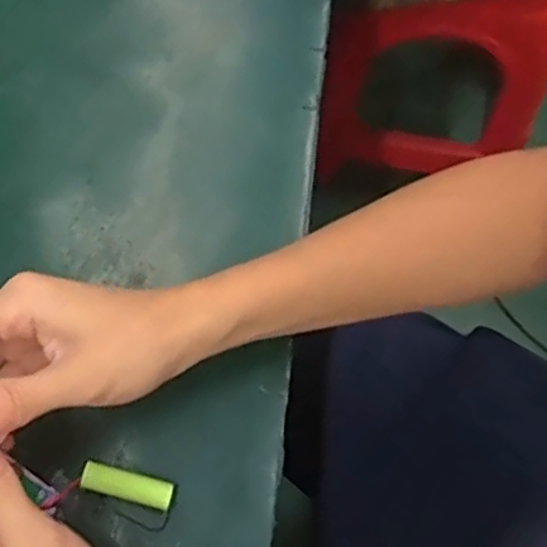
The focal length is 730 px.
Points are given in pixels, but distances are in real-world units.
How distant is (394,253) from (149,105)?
205 millimetres

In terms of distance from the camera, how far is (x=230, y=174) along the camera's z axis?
1.607 ft

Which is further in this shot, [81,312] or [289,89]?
[289,89]

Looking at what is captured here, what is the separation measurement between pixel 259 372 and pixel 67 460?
12.3cm

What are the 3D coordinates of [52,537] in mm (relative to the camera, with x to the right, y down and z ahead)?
(-94, 113, 307)

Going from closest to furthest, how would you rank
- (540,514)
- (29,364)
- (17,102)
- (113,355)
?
(113,355) < (29,364) < (17,102) < (540,514)

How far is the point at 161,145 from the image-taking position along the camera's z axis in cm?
48.6

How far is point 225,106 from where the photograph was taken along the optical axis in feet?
1.634

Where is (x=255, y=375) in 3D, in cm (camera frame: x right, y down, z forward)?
(-1.1, 6.1, 43.9)

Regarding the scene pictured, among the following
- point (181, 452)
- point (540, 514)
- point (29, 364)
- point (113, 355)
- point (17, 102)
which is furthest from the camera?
point (540, 514)

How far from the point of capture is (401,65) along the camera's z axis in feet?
4.170

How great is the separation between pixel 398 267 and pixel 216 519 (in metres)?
0.171

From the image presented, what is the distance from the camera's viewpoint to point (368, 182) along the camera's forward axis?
1.180 m

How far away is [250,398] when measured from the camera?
434 mm

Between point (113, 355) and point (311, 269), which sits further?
point (311, 269)

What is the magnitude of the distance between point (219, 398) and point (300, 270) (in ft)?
0.335

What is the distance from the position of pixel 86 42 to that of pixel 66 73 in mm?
29

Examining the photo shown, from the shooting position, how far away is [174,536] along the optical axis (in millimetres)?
400

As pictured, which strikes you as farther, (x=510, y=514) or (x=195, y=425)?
(x=510, y=514)

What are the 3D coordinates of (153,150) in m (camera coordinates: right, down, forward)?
(-0.080, -0.082, 0.484)

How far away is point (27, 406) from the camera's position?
1.034 feet

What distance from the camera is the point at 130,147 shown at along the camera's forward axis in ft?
1.579

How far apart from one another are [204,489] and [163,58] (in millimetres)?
286
